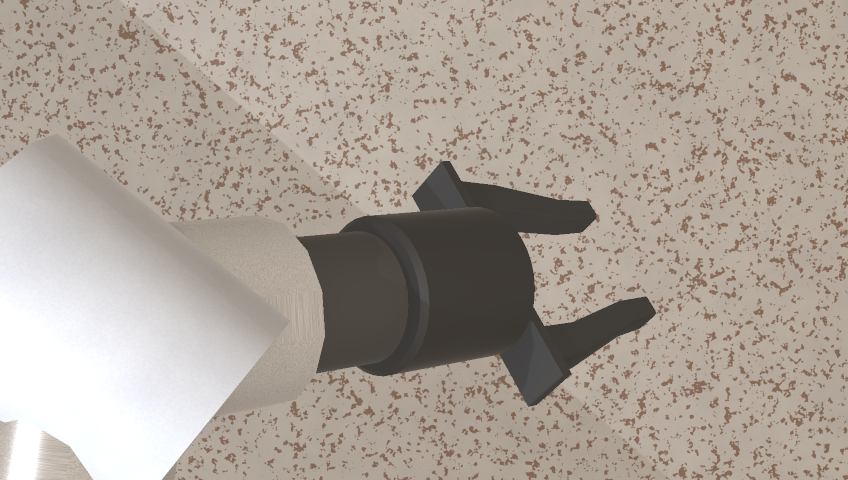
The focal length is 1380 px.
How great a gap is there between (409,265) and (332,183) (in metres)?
1.04

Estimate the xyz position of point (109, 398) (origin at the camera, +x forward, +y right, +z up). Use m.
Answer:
(0.401, -0.091, -0.046)

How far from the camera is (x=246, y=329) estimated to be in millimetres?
420

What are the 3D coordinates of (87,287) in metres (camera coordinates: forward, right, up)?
(0.404, -0.098, -0.014)

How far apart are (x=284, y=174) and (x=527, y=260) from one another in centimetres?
101.5

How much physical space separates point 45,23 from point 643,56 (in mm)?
661

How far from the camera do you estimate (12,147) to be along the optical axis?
1.53m

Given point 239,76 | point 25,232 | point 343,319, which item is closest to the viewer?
point 25,232

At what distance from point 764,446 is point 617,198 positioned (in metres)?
0.32

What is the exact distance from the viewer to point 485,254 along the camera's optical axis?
20.79 inches

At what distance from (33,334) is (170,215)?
1150 millimetres

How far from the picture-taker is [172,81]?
1.53m

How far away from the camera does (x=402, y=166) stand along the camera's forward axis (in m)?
1.53

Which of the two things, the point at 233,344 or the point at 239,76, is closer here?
the point at 233,344

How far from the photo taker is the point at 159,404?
15.79 inches

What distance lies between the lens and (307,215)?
5.043 feet

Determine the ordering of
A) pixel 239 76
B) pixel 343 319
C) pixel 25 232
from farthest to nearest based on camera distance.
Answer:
pixel 239 76 → pixel 343 319 → pixel 25 232

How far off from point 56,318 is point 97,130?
1169 millimetres

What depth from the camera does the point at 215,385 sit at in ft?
1.33

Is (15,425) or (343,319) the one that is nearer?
(15,425)

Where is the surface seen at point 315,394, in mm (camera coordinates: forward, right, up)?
(1546, -121, -173)

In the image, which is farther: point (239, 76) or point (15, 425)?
point (239, 76)

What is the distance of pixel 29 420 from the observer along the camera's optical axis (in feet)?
1.34
